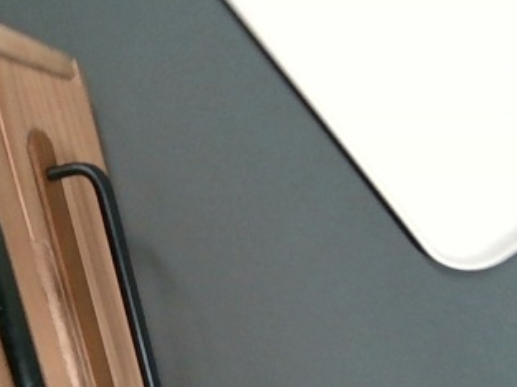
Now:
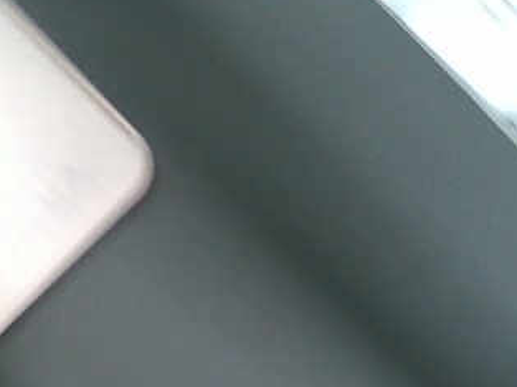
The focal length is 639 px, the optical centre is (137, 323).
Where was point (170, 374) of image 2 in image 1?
out of view
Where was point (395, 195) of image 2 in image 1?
out of view
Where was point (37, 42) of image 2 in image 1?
out of view
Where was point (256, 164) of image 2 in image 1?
out of view
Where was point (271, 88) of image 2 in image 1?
out of view
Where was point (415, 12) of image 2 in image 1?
out of view
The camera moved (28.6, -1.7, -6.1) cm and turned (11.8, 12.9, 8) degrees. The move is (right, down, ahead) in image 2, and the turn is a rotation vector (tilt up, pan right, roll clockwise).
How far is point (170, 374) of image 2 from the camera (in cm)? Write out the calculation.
Match in image 1: out of view, so can't triangulate
Depth by eye ≈ 53.3 cm
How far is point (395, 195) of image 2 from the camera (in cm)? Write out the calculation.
Match in image 1: out of view, so can't triangulate
Depth by eye ≈ 52.3 cm
